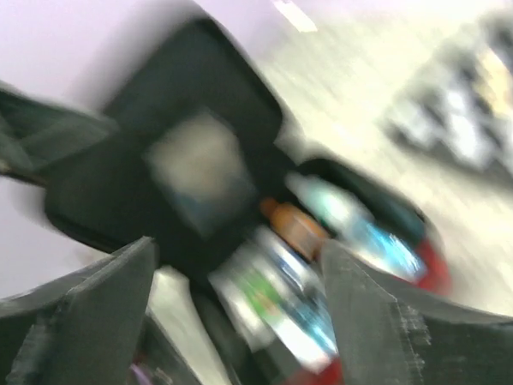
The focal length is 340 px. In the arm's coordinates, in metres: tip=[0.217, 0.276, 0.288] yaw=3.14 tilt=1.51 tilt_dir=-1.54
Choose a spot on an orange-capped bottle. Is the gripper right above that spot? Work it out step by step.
Orange-capped bottle: pixel (292, 225)
Where the gripper would land: (388, 357)
Offset right in the image ≈ -0.071 m
Offset up in the image ≈ 0.155 m
Image right, in the arm's axes = (cos(yaw), sin(yaw)) = (cos(3.14), sin(3.14)) = (-1.000, 0.002)
Image up, in the arm's axes = (-sin(yaw), cos(yaw)) = (-0.002, -1.000)
Move = offset right · image right + offset up · image up = -0.071 · (-1.000, 0.002) + 0.155 · (-0.002, -1.000) = (0.071, -0.155) m
Target = tip + move = (0.217, 0.276) + (0.071, -0.155) = (0.288, 0.121) m
Distance to move = √(0.071² + (-0.155)²) = 0.170 m
Lined up (within 0.02 m)? 0.170 ≥ 0.02, so no
